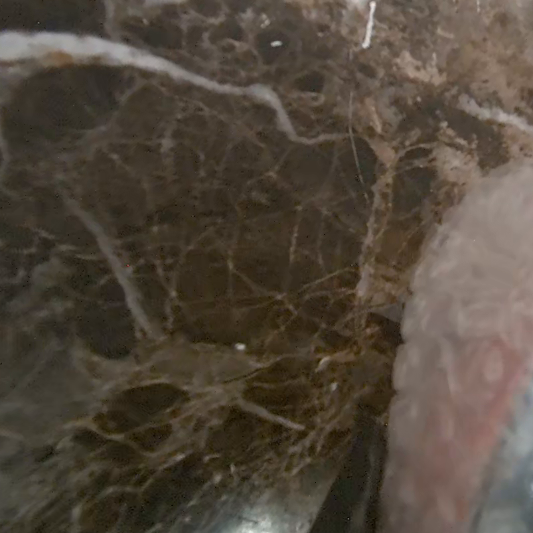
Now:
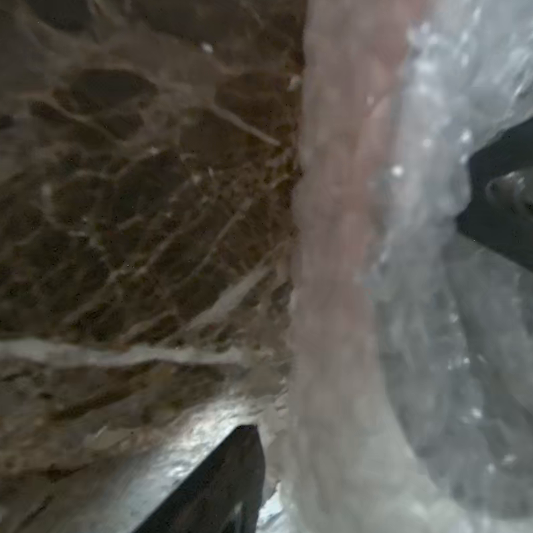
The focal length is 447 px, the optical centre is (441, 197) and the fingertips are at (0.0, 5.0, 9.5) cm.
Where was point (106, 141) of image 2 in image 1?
[136, 455]
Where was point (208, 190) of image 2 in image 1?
[227, 488]
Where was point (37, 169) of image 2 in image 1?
[70, 493]
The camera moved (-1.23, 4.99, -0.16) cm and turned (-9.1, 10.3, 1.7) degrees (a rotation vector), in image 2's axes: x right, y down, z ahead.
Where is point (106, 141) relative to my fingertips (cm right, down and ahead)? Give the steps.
Same point in image 1: (136, 455)
Lens distortion: small
Without the rotation = (136, 455) rotated by (9.1, -10.3, -1.7) degrees = (42, 408)
Parallax in y = 408 - 141 = 267 px
Pixels from centre = 408 - 197 = 211 px
Depth = (focal length × move down - pixels from centre × move ahead) / parallax = (447 × 4.99 - 211 × (-0.16)) / 267 = (2230.53 - (-33.76)) / 267 = 2264.29 / 267 = 8.5 cm
Right of the camera = (x - centre x) × depth / focal length = (106 - 441) × 8.5 / 447 = -6.4 cm
Down from the camera = (y - centre y) × depth / focal length = (141 - 197) × 8.5 / 447 = -1.1 cm
Offset = (right, down, depth) - fingertips = (-6.4, -1.1, 8.5) - (0.0, 5.0, 9.5) = (-6.4, -6.1, -1.0) cm
Is that point where the fingertips would close? no
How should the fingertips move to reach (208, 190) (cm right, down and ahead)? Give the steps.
Same point in image 1: (227, 488)
Lens distortion: small
Without the rotation = (227, 488) rotated by (9.1, -10.3, -1.7) degrees = (152, 426)
Parallax in y = 426 - 190 = 236 px
Pixels from centre = 426 - 197 = 229 px
Depth = (focal length × move down - pixels from centre × move ahead) / parallax = (447 × 4.99 - 229 × (-0.16)) / 236 = (2230.53 - (-36.64)) / 236 = 2267.17 / 236 = 9.6 cm
Right of the camera = (x - centre x) × depth / focal length = (208 - 441) × 9.6 / 447 = -5.0 cm
Down from the camera = (y - centre y) × depth / focal length = (190 - 197) × 9.6 / 447 = -0.2 cm
Offset = (right, down, depth) - fingertips = (-5.0, -0.2, 9.6) - (0.0, 5.0, 9.5) = (-5.0, -5.2, 0.1) cm
Is that point where the fingertips would close? no
